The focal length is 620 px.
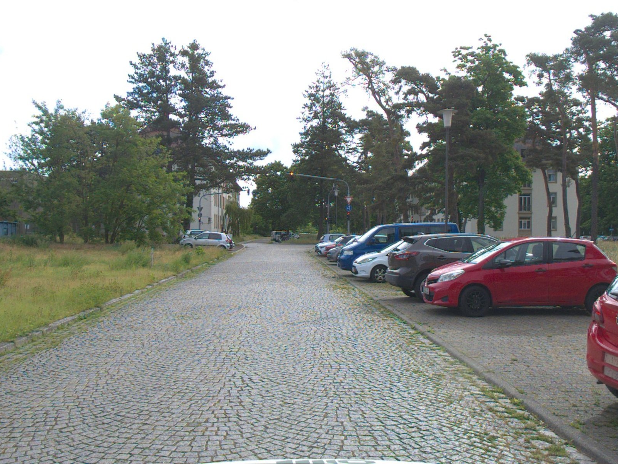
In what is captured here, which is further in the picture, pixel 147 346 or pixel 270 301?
pixel 270 301

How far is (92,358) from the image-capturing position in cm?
771

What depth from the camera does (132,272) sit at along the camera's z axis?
2121 centimetres

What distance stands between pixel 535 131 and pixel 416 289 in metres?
71.9

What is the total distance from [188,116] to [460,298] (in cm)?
5820

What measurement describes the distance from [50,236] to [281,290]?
31.6 m

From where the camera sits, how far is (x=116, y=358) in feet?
25.1

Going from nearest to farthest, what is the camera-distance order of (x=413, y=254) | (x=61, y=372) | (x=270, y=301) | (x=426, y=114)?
(x=61, y=372), (x=270, y=301), (x=413, y=254), (x=426, y=114)

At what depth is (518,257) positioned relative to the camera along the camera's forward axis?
1391cm

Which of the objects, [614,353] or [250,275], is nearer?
[614,353]

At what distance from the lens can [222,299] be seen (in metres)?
14.4

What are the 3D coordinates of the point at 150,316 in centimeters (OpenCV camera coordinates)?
(-299, 152, 1172)

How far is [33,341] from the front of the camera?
9.16 m

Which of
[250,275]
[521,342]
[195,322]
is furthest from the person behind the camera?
[250,275]

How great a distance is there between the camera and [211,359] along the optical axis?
7.63 m

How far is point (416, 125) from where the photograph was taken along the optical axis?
47.3m

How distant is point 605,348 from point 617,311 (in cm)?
34

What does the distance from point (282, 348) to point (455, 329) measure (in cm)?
363

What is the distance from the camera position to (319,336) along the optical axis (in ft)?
30.9

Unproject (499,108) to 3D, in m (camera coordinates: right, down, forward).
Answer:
(18.15, -11.18, 59.91)

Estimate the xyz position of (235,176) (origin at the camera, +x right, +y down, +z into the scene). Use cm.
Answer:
(-761, -546, 6451)

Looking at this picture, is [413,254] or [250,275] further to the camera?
[250,275]

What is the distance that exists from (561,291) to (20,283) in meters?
14.1
